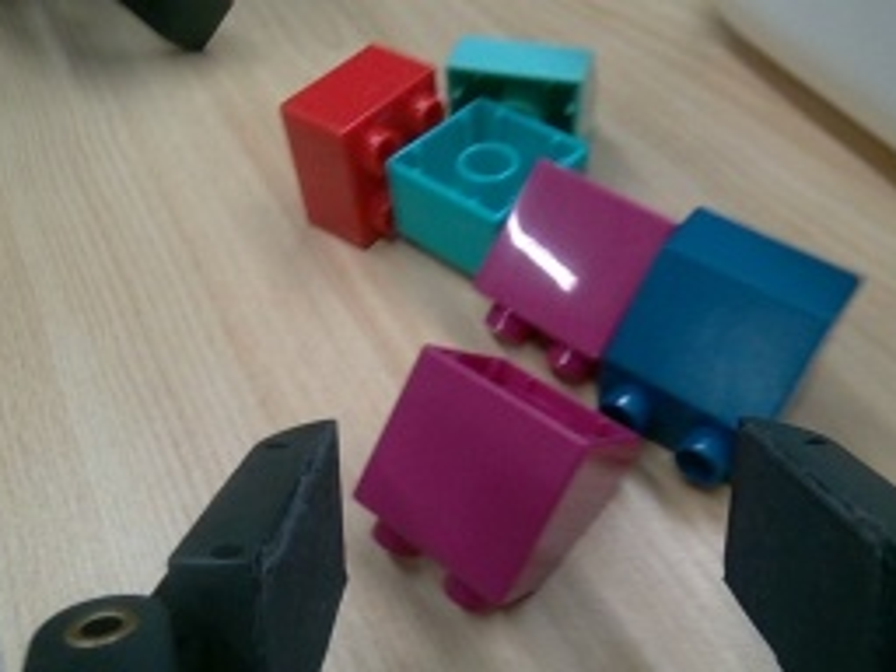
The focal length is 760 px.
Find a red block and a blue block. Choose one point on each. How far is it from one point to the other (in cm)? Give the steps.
Red block: at (369, 106), depth: about 16.0 cm
Blue block: at (740, 299), depth: about 12.6 cm
Difference in the image plane: about 8.1 cm
Depth difference = 16.0 - 12.6 = 3.4 cm
Straight-line distance = sqrt(difference in the image plane^2 + depth difference^2) = sqrt(8.1^2 + 3.4^2) = 8.8 cm
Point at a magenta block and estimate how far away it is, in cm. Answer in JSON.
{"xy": [498, 463], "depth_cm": 11.4}
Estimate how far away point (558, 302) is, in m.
0.145
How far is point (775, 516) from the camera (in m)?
0.086
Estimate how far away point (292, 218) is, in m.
0.187
